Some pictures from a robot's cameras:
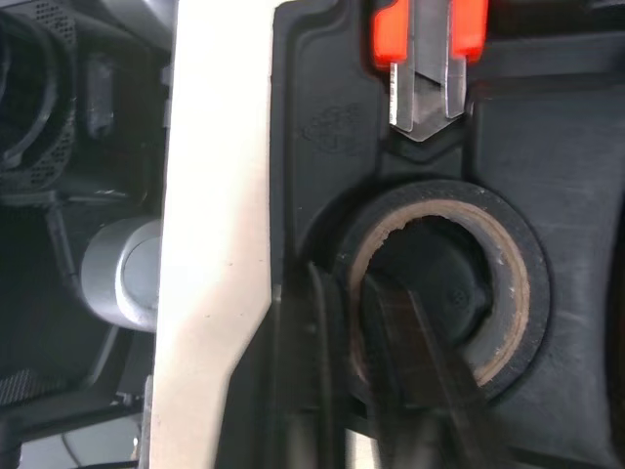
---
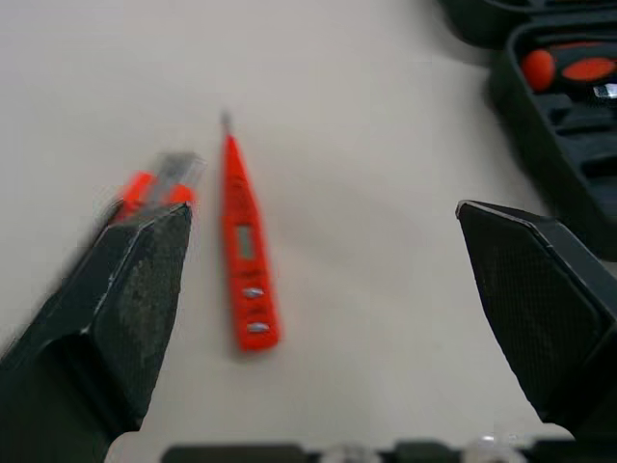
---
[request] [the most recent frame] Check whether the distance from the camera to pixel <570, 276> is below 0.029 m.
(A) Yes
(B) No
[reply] (B) No
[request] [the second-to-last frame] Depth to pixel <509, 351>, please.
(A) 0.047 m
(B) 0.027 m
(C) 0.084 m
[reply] (C) 0.084 m
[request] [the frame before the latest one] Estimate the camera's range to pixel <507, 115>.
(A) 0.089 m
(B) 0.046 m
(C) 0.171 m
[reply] (A) 0.089 m
